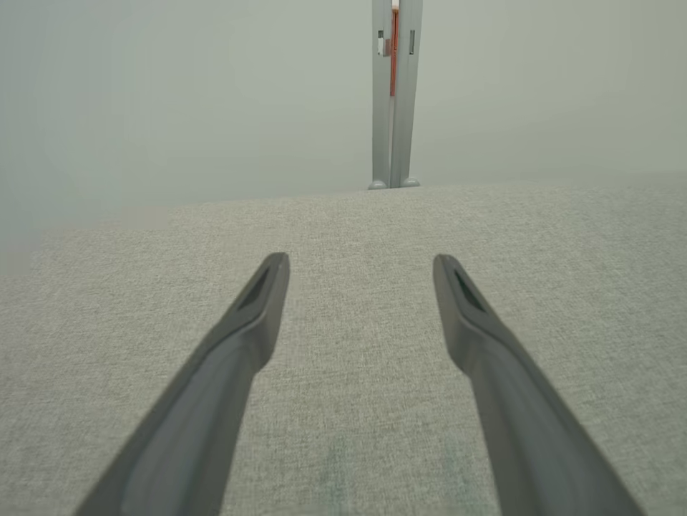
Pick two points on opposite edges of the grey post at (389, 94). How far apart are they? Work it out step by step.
True span: about 7.8 cm
Edges: (372, 94), (415, 94)
Span in pixels = 415 - 372 = 43 px
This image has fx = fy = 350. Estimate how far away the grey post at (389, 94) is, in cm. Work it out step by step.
Depth = focal length * true span / span in pixels = 350 * 7.8 / 43 = 63.5 cm
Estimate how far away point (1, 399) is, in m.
0.178
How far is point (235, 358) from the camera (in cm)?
7.2
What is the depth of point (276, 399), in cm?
17.2
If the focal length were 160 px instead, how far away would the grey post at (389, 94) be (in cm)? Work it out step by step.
Depth = focal length * true span / span in pixels = 160 * 7.8 / 43 = 29.0 cm
